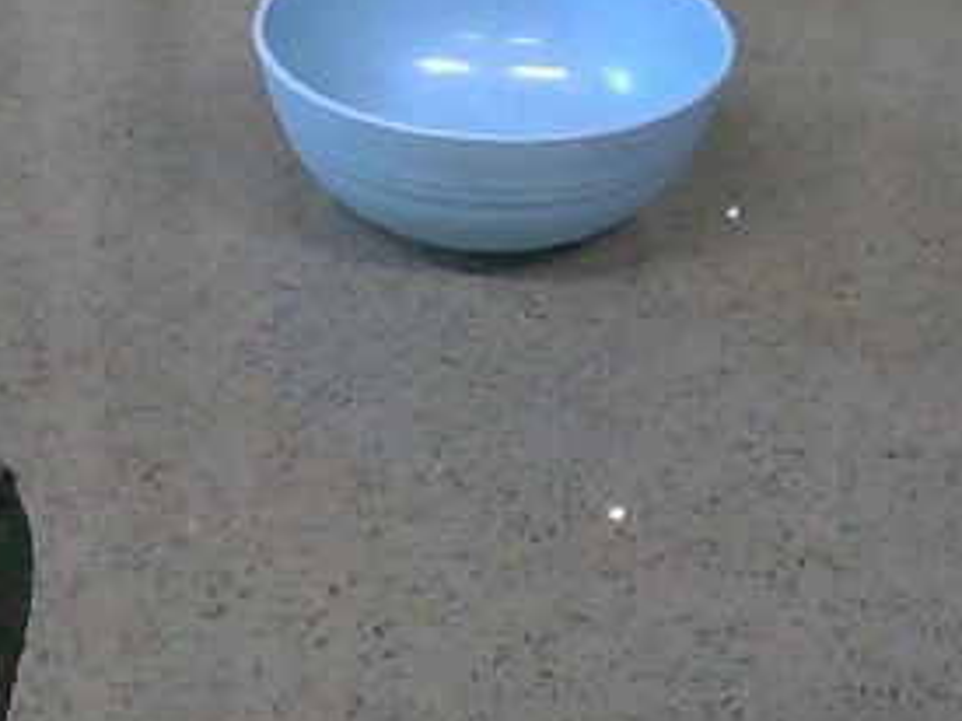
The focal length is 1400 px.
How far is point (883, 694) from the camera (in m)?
0.27
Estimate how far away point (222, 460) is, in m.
0.32
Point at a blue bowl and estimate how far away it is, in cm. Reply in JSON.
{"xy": [494, 92], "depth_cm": 45.9}
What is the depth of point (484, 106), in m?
0.45
